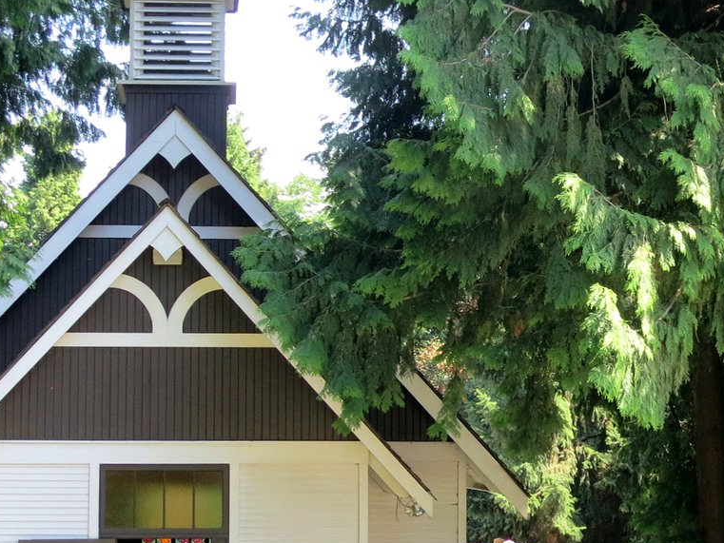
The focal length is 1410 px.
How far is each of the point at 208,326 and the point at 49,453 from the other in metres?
1.96

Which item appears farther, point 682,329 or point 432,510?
point 432,510

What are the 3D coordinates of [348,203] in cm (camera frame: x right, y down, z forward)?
(-12, -60, 1259)

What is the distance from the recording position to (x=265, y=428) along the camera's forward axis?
45.5 ft

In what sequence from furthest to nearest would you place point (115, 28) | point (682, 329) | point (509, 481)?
point (115, 28) → point (509, 481) → point (682, 329)

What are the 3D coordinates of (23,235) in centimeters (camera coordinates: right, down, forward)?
(-727, -76, 3058)

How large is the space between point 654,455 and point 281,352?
5.82m

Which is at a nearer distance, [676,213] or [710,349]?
[676,213]

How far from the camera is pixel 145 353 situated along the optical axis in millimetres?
13871

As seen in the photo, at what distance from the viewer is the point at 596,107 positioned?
11.0 meters

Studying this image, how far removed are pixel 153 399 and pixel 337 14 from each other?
542cm

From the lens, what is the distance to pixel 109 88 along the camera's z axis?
20.4 metres

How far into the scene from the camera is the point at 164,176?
623 inches

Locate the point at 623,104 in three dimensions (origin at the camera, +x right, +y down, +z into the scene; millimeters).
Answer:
(2070, -1322, 11133)

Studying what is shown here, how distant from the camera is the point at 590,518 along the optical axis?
82.7ft

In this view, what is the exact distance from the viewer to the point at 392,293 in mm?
11607

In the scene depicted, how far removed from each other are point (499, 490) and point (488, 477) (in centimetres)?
23

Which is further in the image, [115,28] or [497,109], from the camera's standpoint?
[115,28]

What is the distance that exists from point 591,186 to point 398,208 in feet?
6.26

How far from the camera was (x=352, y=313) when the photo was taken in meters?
12.1

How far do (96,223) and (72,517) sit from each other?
3.58m

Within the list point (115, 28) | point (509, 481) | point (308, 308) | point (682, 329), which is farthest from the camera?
point (115, 28)

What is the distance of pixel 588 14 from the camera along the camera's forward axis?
12.1 meters
